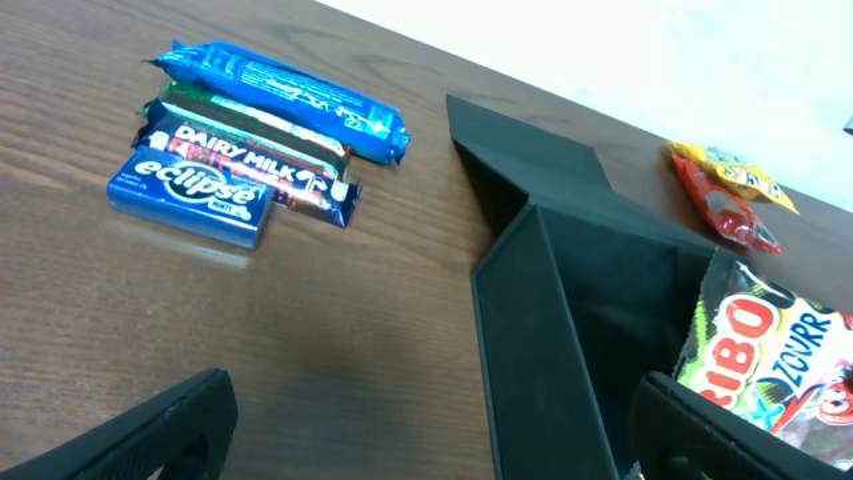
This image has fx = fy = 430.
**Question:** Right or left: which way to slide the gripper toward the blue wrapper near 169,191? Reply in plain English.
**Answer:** Compared with the jaws, the blue wrapper near 169,191 is off to the left.

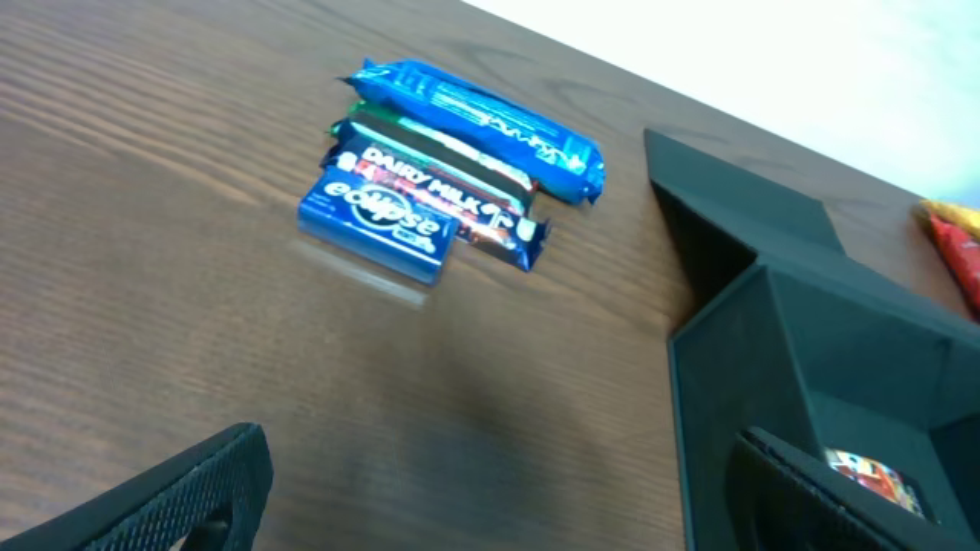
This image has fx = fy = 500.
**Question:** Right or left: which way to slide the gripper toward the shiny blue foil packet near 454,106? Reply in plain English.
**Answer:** Compared with the jaws, the shiny blue foil packet near 454,106 is off to the left.

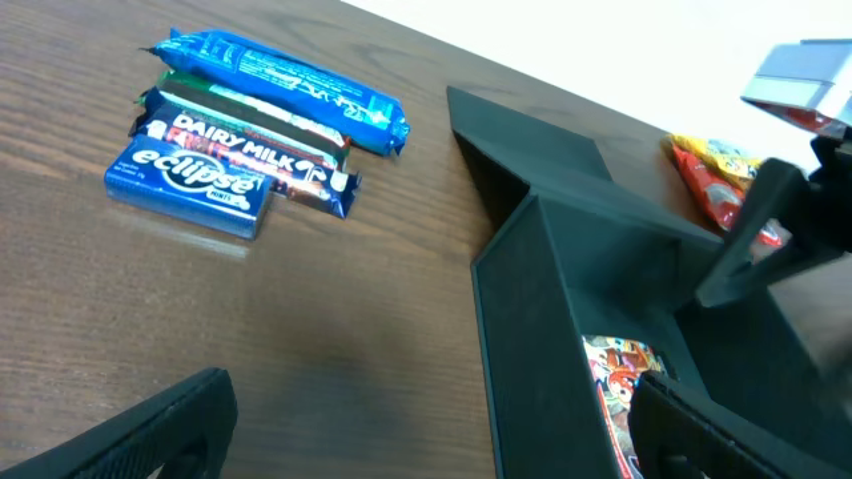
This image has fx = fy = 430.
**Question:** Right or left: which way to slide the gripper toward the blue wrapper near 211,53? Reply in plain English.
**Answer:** Compared with the jaws, the blue wrapper near 211,53 is off to the left.

